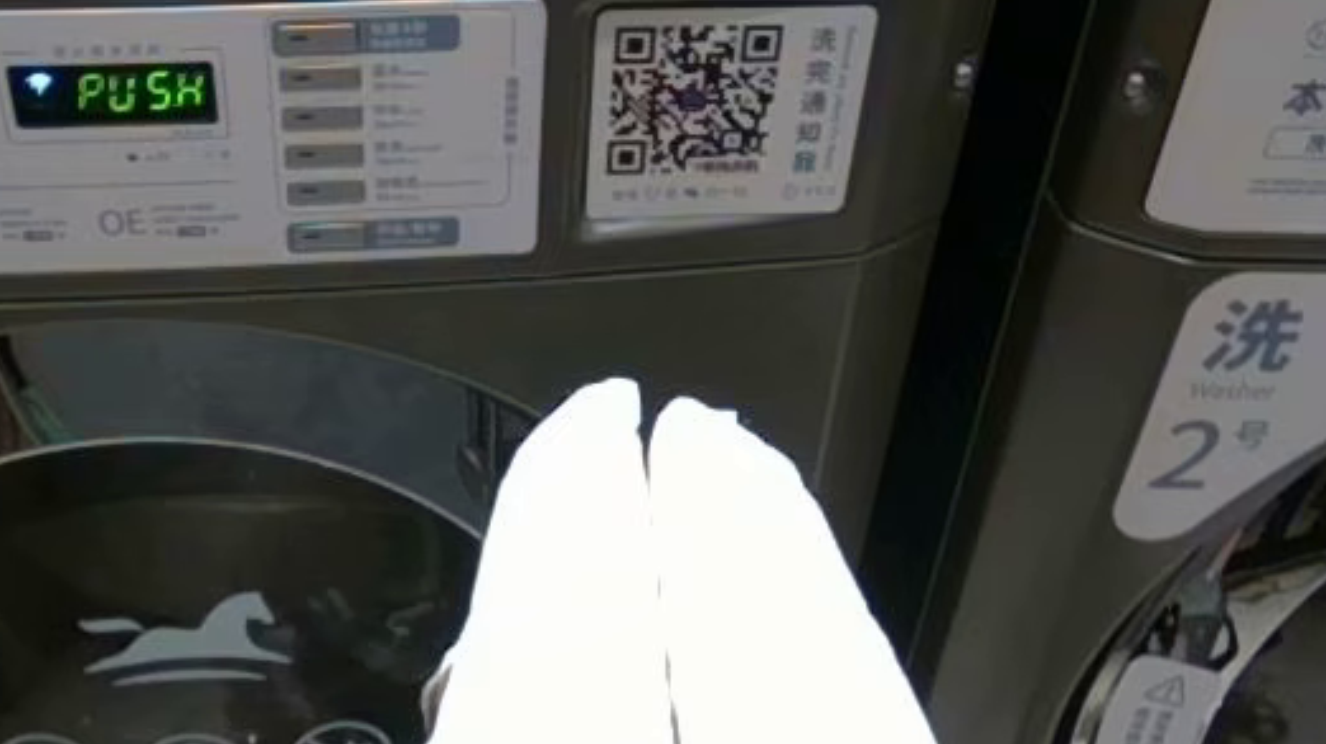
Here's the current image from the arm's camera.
Let me know whether the QR code label at 732,79 exceeds 70 millimetres in width. Write 1 for yes and 0 for no. 1
